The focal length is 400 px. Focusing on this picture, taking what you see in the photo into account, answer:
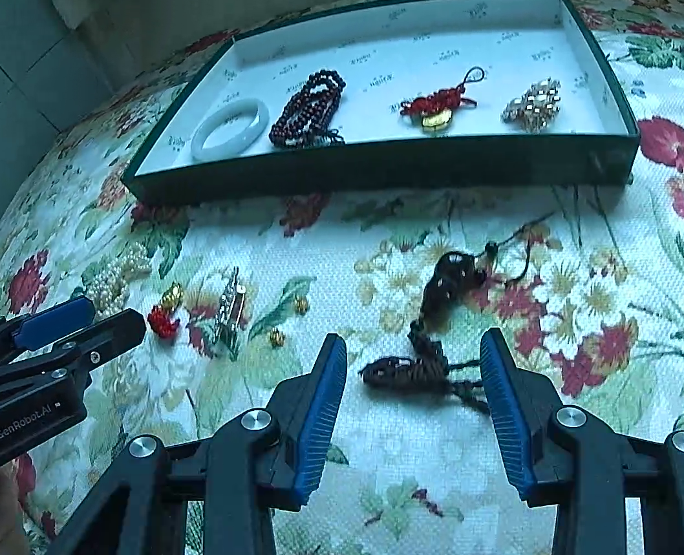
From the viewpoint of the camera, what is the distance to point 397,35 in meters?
0.308

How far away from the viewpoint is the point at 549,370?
137 millimetres

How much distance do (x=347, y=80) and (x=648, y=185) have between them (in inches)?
9.11

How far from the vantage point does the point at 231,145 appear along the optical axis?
272 mm

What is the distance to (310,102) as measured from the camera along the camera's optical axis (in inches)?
10.99

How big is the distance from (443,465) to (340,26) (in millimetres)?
360

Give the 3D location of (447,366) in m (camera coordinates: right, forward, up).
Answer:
(0.039, 0.145, -0.035)

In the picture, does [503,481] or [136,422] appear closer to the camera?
[503,481]

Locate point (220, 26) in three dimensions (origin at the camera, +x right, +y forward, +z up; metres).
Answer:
(-0.233, 0.570, 0.423)

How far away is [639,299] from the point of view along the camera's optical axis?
0.442 feet

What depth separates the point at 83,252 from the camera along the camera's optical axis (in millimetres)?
294

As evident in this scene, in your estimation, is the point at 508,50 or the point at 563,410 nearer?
the point at 563,410

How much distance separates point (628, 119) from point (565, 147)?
42 millimetres

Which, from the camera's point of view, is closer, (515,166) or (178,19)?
(515,166)

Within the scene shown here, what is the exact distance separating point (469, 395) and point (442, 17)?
31.3 cm

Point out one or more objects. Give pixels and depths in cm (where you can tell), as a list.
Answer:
- green-walled tray [384,168]: 19.6 cm
- dark knotted cord pendant [446,282]

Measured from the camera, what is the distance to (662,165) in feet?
0.521

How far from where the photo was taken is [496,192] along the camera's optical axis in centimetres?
18.9
